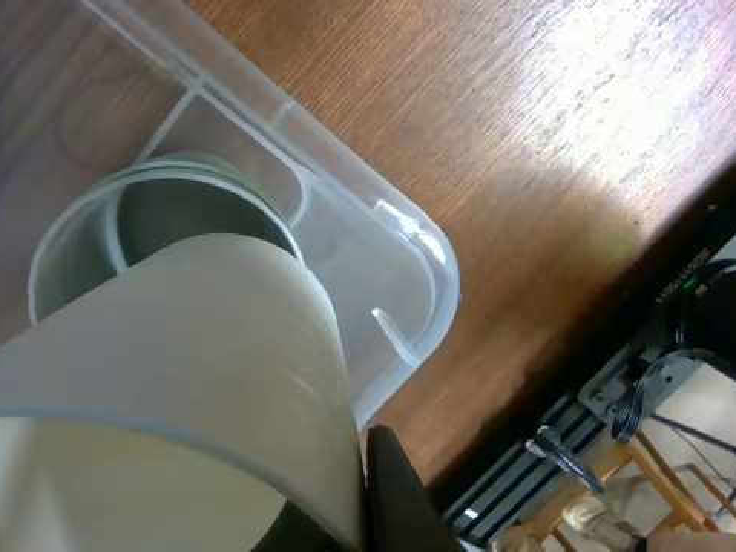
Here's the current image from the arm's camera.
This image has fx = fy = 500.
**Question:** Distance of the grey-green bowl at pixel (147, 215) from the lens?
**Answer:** 23.7 centimetres

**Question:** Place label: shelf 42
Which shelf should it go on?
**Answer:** Shelf 42

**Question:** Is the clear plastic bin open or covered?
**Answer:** The clear plastic bin is open.

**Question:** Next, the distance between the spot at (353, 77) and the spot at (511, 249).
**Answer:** 13.6 centimetres

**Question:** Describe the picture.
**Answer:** A cream rounded container is close to the camera above a clear plastic bin with a grey-green container in it, on a wooden surface.

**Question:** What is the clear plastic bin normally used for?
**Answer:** Storage

